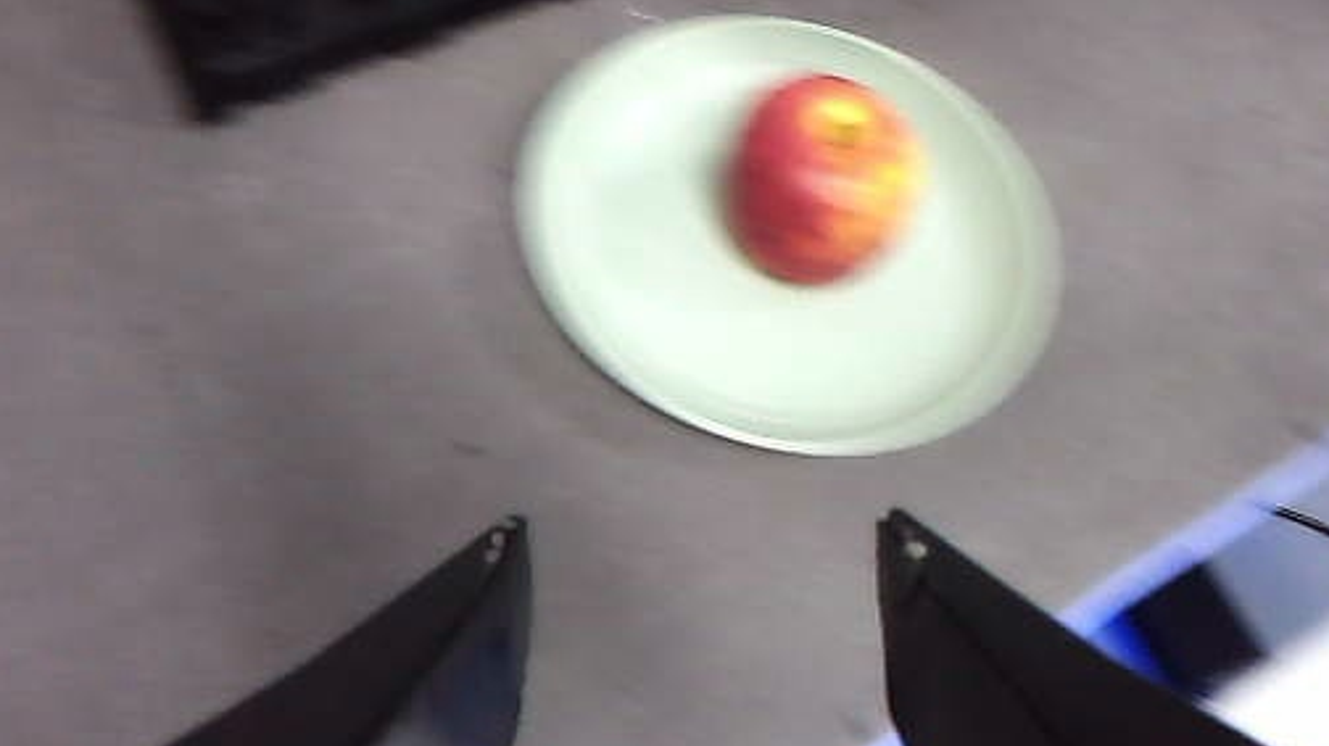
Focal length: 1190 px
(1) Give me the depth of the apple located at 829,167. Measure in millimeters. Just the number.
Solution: 432
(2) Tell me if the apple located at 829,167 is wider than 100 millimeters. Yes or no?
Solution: No.
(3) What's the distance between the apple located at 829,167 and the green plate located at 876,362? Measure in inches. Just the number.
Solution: 3.1
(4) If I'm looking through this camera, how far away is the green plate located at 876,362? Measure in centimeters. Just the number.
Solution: 45.6
